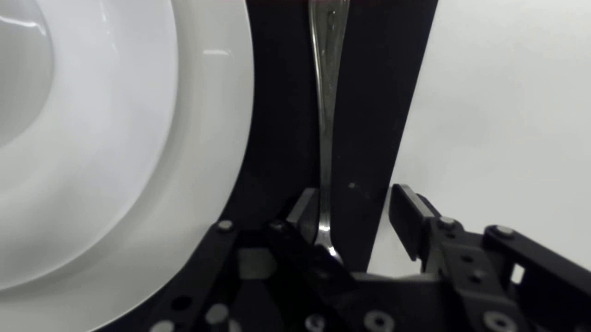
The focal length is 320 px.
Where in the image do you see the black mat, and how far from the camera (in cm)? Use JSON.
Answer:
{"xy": [286, 91], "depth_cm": 15.1}

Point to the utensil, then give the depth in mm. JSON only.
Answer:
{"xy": [326, 124], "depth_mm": 154}

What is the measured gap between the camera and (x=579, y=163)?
0.561ft

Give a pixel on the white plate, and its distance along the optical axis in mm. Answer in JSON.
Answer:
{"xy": [214, 115], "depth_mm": 128}

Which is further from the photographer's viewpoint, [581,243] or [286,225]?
[581,243]

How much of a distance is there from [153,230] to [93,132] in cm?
4.7

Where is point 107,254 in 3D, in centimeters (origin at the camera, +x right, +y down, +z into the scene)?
(-7.7, 3.8, 13.3)

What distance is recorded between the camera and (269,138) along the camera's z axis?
0.15 meters

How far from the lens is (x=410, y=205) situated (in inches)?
5.53

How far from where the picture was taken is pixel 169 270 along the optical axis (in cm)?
13.6

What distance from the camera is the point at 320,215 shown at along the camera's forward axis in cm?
16.3

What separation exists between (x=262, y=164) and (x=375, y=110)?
0.203ft

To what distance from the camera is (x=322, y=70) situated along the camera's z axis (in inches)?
5.87

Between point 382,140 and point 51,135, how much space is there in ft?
0.48

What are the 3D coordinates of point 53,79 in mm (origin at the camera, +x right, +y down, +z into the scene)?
(-95, -35, 127)

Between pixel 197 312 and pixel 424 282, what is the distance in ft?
0.20

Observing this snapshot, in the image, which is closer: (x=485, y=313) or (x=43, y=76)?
(x=485, y=313)

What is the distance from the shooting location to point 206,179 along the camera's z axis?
132mm

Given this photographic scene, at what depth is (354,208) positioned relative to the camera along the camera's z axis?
0.546 ft

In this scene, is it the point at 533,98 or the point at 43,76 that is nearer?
the point at 43,76
